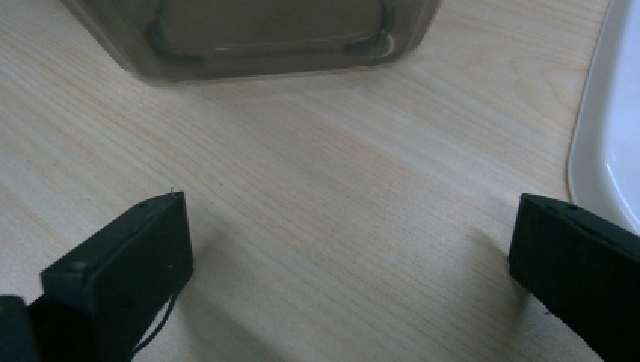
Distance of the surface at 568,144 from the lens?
Approximately 12 centimeters.
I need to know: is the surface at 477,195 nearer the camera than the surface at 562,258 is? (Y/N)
N
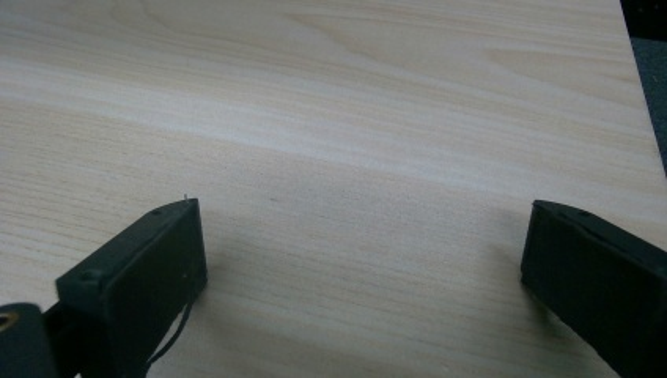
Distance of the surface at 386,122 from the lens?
Approximately 12 centimeters.
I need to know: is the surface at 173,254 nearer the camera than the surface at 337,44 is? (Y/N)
Y
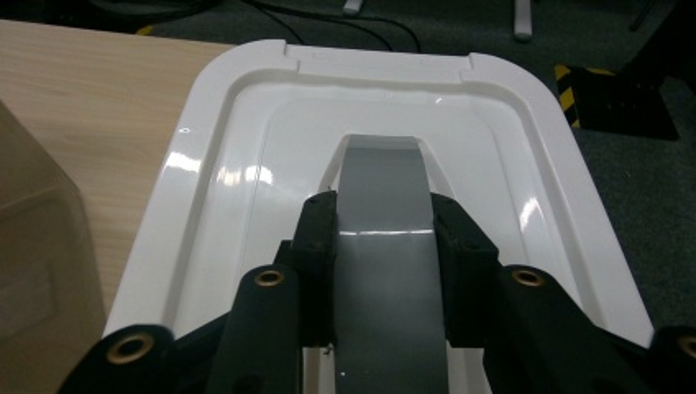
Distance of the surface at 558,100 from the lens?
Approximately 134 centimeters.
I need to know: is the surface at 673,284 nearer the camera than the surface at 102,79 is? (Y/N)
N
